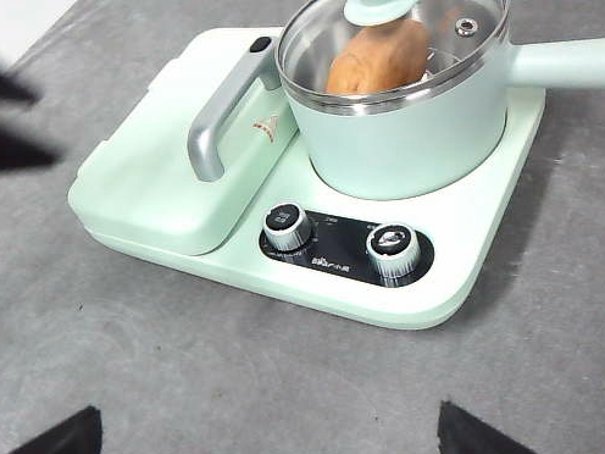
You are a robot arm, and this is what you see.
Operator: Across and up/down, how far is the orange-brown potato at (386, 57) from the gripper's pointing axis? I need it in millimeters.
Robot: 77 mm right, then 84 mm up
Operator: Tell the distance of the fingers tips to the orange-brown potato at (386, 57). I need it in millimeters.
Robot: 317 mm
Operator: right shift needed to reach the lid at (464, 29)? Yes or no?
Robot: Yes
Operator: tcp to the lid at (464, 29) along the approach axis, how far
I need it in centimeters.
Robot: 28.9 cm
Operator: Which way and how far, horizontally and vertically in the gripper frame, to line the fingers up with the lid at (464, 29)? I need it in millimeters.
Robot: 125 mm right, then 100 mm up
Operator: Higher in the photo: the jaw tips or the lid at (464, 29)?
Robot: The lid at (464, 29)
